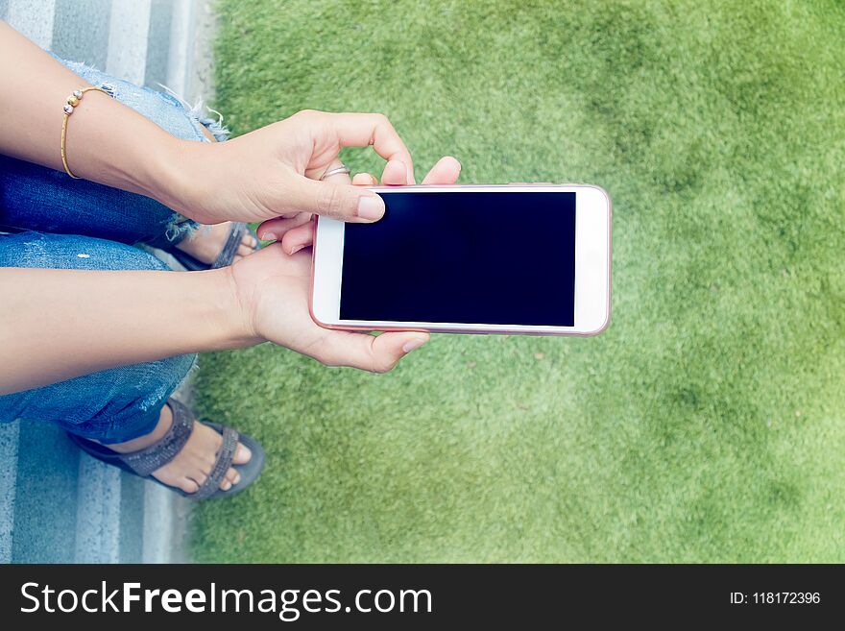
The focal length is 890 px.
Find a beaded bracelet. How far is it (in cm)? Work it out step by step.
Pixel: (69, 111)
Edges: (64, 171), (89, 86)
Span in pixels = sqrt((89 - 64)**2 + (171 - 86)**2) = 89 px
True span ~ 4.2 cm
Distance = focal length * true span / span in pixels = 890 * 4.2 / 89 = 42.0 cm
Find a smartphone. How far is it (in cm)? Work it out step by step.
Pixel: (470, 262)
Edges: (314, 271), (608, 254)
Span in pixels = sqrt((608 - 314)**2 + (271 - 254)**2) = 294 px
True span ~ 14.9 cm
Distance = focal length * true span / span in pixels = 890 * 14.9 / 294 = 45.1 cm
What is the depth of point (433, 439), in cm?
62.0
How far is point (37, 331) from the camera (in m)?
0.394
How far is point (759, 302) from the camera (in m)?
0.621
